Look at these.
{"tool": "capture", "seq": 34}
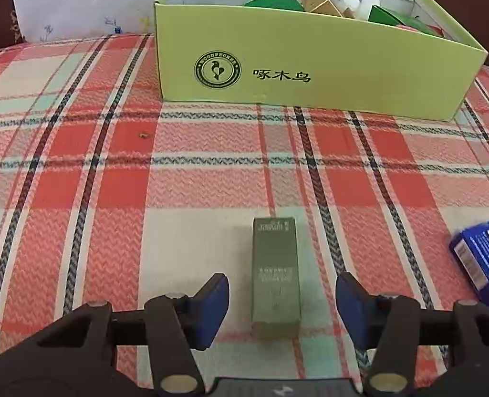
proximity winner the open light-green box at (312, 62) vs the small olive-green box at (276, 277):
the small olive-green box
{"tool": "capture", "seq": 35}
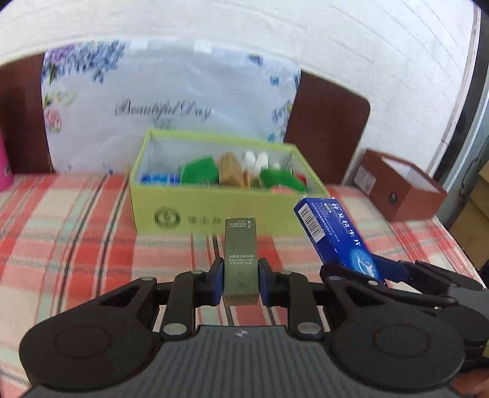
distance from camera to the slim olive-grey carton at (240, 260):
14 centimetres
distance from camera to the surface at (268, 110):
40 centimetres
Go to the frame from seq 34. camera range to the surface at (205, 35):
23 centimetres
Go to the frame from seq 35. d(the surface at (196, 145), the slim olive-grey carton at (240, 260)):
30 centimetres
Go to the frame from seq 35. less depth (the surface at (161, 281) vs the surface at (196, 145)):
the surface at (161, 281)
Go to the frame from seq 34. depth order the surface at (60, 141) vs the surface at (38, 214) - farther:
the surface at (60, 141)
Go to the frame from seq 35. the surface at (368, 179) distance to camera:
52 centimetres
